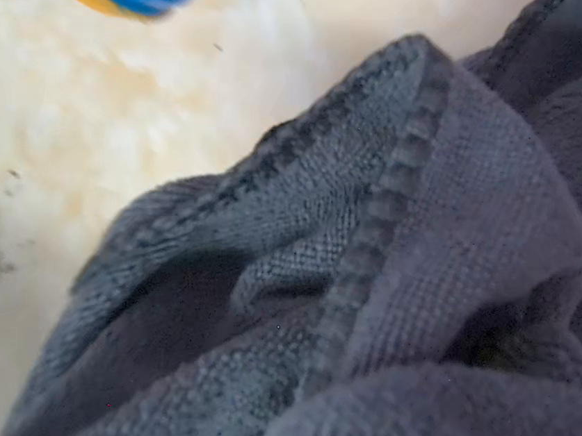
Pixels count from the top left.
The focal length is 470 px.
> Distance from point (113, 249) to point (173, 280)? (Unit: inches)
0.5 inches or so.
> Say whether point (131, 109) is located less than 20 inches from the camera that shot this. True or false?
true
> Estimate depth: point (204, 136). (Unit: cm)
Roughly 18.6 centimeters from the viewpoint.
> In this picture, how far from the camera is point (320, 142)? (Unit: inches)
I'd estimate 3.2 inches.
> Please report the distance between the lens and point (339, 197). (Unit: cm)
About 7.9 centimeters.
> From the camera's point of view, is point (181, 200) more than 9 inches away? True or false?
false
